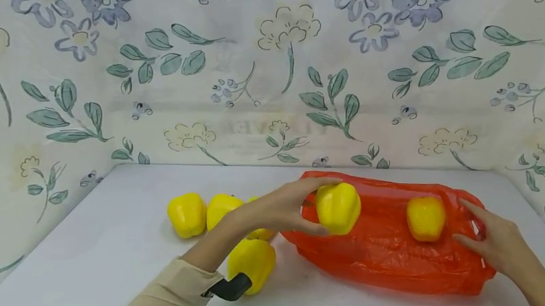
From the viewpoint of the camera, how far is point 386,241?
617mm

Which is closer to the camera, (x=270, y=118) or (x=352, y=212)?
(x=352, y=212)

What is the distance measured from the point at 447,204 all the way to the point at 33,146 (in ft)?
2.624

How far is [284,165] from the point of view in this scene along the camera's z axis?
85.3 cm

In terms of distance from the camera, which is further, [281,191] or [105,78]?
[105,78]

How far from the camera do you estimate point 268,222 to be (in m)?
0.477

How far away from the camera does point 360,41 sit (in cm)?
62.0

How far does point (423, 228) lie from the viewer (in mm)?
585

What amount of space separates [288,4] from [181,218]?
0.494 meters

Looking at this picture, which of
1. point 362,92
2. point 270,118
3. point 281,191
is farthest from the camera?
point 270,118

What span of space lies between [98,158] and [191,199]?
317 mm

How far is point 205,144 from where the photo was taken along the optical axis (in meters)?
0.831

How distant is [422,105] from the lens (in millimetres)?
680

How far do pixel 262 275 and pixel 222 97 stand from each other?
41.5 centimetres

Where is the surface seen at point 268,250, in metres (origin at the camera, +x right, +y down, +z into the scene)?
(-0.005, 0.182, 0.575)

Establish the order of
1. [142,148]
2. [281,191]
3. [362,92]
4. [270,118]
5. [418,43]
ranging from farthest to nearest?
[142,148], [270,118], [362,92], [418,43], [281,191]

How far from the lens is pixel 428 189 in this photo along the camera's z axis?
0.601 meters

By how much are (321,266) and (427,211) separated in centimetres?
22.4

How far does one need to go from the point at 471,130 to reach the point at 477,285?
371mm

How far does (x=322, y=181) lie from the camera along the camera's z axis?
517 millimetres

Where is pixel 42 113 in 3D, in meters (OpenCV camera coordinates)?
(-0.450, -0.089, 0.686)

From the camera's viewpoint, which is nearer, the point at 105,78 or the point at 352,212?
the point at 352,212

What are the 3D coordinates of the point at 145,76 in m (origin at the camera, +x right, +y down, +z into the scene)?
(-0.279, -0.189, 0.737)
